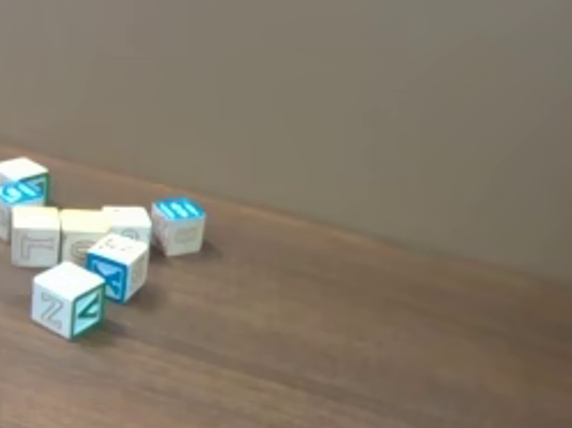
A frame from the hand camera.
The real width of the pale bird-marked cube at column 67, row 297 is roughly 4.1 cm.
